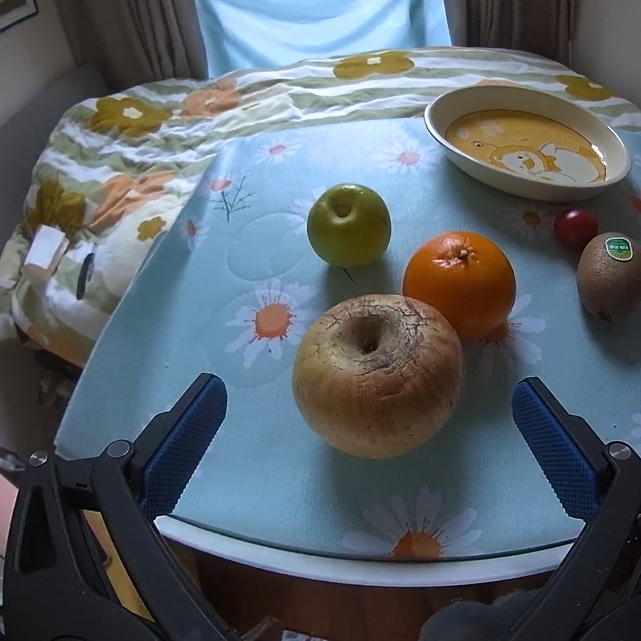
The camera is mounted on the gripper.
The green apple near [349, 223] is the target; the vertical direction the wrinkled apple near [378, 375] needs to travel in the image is up.
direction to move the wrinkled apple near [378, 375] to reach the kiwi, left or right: right
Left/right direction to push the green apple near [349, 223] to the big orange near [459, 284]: right.
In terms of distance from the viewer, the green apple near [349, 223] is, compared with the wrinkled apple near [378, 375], farther.
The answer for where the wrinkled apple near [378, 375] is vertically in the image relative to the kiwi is down.
